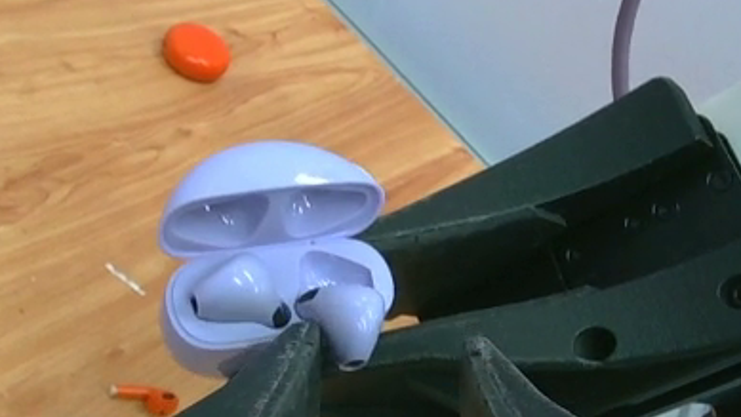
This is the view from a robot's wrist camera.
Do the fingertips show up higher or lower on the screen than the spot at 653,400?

higher

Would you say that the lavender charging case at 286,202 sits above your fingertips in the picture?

yes

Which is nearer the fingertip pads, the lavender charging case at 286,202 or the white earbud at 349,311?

white earbud

